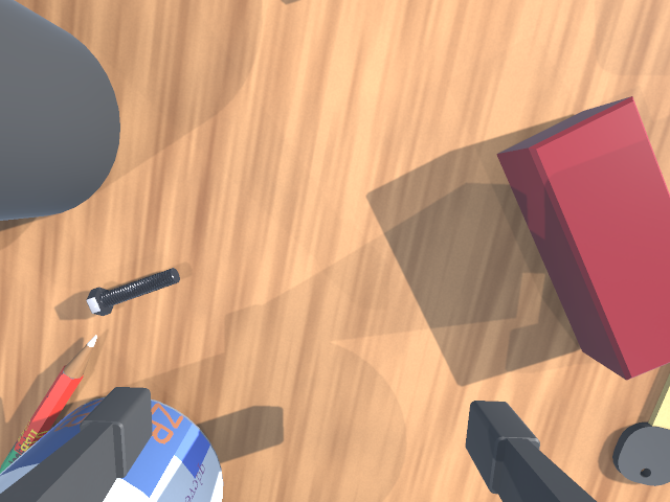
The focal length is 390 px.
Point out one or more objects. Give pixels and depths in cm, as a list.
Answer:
- pencil (50, 405): 14.2 cm
- key (659, 433): 15.3 cm
- bolt (108, 298): 13.7 cm
- block (612, 240): 11.9 cm

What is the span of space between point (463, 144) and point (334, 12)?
0.062m

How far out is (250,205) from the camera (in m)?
0.139

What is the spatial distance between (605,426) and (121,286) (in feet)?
0.624

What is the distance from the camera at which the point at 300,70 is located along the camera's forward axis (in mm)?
132

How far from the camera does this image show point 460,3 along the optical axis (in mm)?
130

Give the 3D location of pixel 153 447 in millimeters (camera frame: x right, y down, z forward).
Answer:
(-61, 66, 126)

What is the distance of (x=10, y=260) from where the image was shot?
141mm

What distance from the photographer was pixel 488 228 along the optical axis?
14.2cm

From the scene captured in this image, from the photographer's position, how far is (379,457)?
0.513 feet

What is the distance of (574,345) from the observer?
15.0cm

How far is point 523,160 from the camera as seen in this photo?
0.121 m

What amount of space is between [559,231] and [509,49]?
63mm

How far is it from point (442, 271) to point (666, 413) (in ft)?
0.325

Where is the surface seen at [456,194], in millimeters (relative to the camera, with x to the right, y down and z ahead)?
(43, -20, 140)
